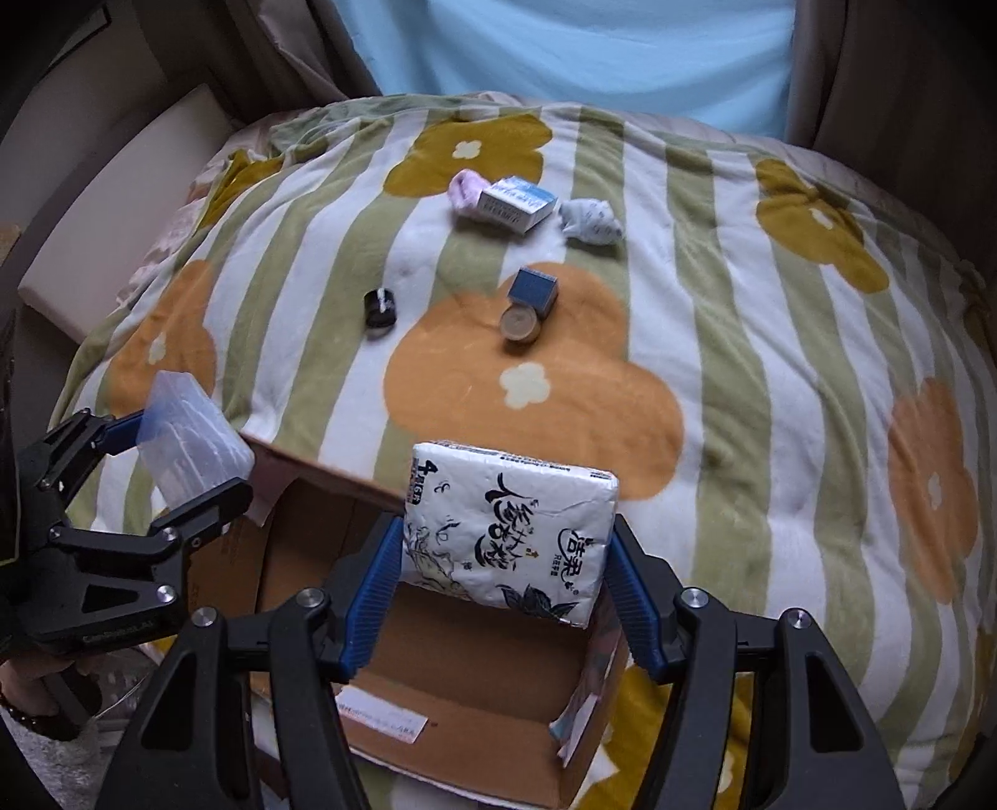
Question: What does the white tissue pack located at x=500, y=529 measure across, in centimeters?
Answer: 5.9 centimeters

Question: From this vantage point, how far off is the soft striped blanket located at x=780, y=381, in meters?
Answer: 0.289 meters

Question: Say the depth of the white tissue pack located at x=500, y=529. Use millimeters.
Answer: 106 millimeters

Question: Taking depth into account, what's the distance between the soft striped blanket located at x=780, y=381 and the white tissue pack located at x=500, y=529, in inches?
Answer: 13.0 inches

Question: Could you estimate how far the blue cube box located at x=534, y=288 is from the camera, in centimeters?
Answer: 33.6 centimeters

